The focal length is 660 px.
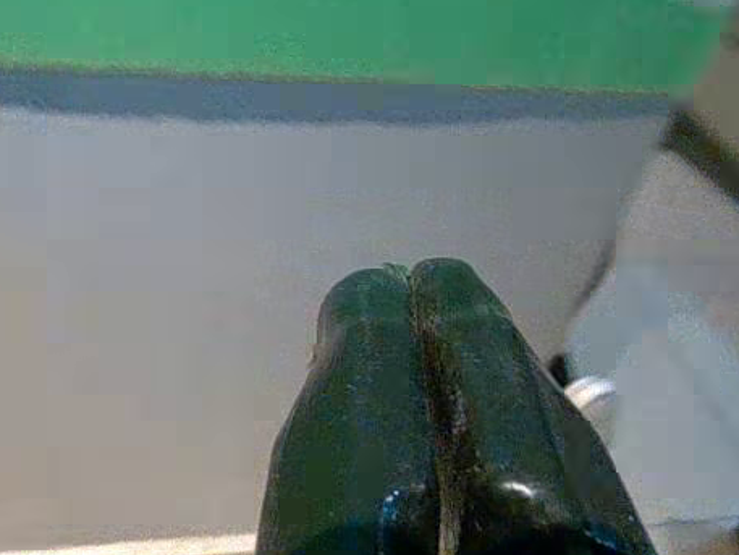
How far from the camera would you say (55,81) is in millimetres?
330

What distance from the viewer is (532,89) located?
37.8cm

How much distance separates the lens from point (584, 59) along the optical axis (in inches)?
14.56

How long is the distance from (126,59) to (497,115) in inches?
8.18

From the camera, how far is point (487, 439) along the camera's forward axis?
0.205ft

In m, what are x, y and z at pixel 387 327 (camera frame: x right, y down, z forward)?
(0.002, 0.006, 0.076)

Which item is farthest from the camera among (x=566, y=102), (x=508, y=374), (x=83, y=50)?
(x=566, y=102)

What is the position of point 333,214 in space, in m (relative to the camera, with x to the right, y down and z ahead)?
(-0.022, -0.040, 0.416)

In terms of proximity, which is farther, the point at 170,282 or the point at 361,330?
the point at 170,282

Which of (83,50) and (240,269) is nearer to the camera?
(83,50)

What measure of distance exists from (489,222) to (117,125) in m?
0.240

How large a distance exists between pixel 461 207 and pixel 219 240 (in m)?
0.158

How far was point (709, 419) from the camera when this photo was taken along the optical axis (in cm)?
94.3

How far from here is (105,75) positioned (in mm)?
332

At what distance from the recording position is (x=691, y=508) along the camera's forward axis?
0.858 meters

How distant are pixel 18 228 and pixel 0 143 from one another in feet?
0.194

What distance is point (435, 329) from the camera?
0.251 feet

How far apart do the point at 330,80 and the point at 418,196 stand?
3.90 inches

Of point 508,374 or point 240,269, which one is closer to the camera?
point 508,374

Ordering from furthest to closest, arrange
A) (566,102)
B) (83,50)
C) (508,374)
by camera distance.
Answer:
(566,102) > (83,50) > (508,374)

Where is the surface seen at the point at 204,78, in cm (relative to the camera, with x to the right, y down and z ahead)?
(-8.7, -10.5, 34.2)

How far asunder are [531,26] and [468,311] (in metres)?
0.317

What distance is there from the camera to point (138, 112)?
34.9cm
